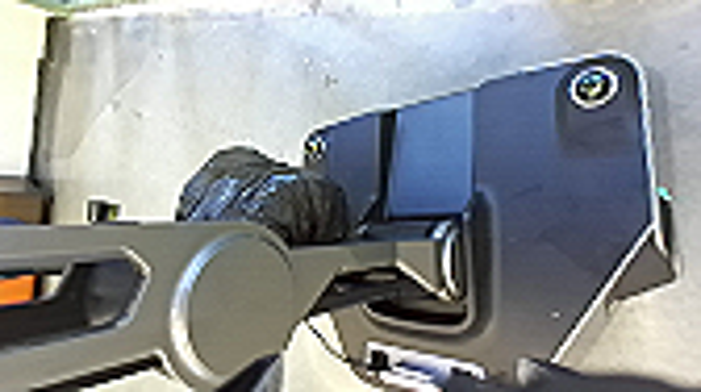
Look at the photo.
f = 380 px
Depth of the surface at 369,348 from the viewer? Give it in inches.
About 27.7 inches
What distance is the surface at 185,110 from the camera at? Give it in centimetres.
About 168.7 centimetres
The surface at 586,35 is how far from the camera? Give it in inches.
About 27.7 inches
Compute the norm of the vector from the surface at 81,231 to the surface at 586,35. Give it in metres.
About 0.837 metres
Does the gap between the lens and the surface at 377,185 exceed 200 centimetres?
No
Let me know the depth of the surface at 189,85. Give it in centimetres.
About 167.4 centimetres
